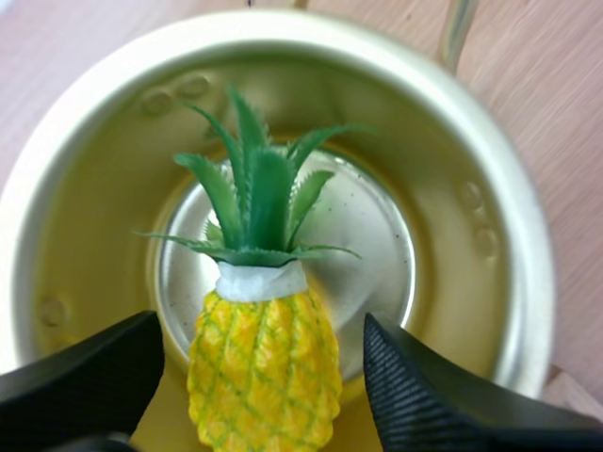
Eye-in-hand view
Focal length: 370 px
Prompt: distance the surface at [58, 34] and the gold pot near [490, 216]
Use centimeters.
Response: About 22.7 centimeters

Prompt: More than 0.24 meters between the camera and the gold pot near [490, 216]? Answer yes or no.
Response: No

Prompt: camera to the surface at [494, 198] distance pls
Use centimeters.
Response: About 9.8 centimeters

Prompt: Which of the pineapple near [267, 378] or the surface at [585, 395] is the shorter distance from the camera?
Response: The pineapple near [267, 378]

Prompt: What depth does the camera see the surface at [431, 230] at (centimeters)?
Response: About 14.6 centimeters

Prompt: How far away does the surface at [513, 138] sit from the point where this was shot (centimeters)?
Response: About 16.9 centimeters

